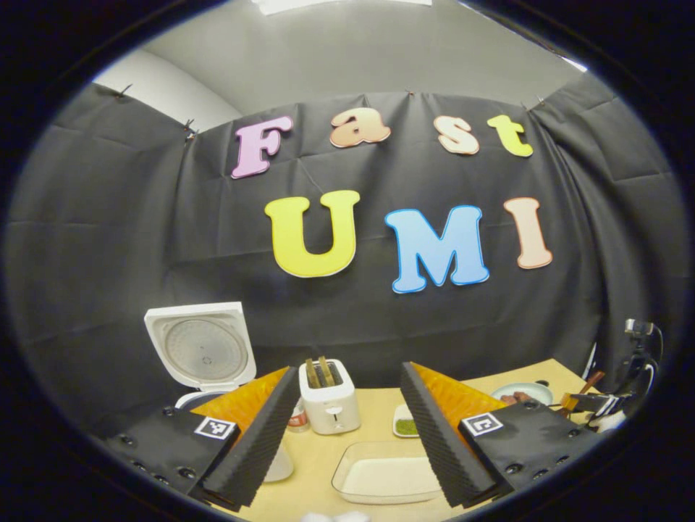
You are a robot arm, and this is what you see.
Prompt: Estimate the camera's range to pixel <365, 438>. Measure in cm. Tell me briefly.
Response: The camera is separated from pixel <365, 438> by 45.5cm.

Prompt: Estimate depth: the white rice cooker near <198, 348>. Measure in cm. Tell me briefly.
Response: Relative to the camera, the white rice cooker near <198, 348> sits at a depth of 45.6cm.

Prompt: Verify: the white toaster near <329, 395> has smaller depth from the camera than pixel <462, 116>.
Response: yes

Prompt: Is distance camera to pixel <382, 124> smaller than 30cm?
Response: no

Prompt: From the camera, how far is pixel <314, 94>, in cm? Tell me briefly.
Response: From the viewpoint of this photo, pixel <314, 94> is 182.0cm away.

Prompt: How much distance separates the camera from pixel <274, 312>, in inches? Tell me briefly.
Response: Looking through the camera, pixel <274, 312> is about 32.6in away.

